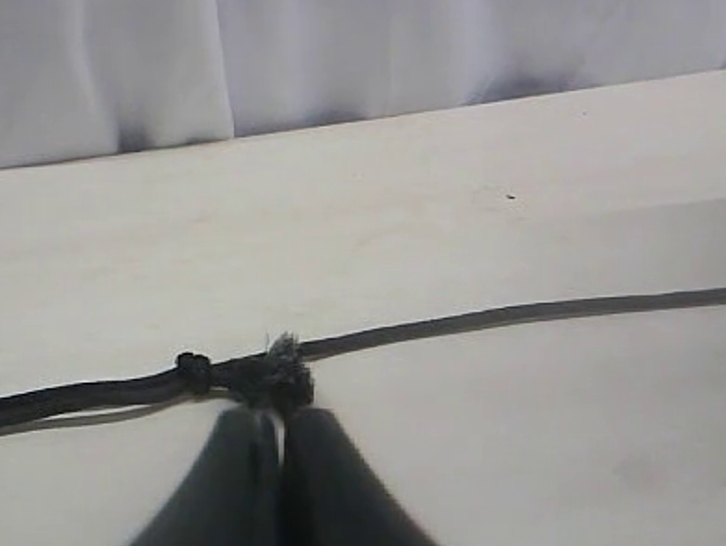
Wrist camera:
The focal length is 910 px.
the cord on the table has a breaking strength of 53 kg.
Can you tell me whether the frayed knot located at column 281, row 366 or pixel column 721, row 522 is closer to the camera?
Pixel column 721, row 522.
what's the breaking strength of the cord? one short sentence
the cord's breaking strength is 53 kg.
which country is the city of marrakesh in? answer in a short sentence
marrakesh is in morocco.
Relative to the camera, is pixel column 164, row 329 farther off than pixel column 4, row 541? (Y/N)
Y.
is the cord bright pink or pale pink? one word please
black
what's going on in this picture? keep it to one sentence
a gripper is reaching toward a knotted cord with a frayed end that stretches across a flat surface, with draped fabric behind it.
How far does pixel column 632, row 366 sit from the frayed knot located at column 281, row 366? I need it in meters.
About 0.163 meters.
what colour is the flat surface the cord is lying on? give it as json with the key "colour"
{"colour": "off-white"}
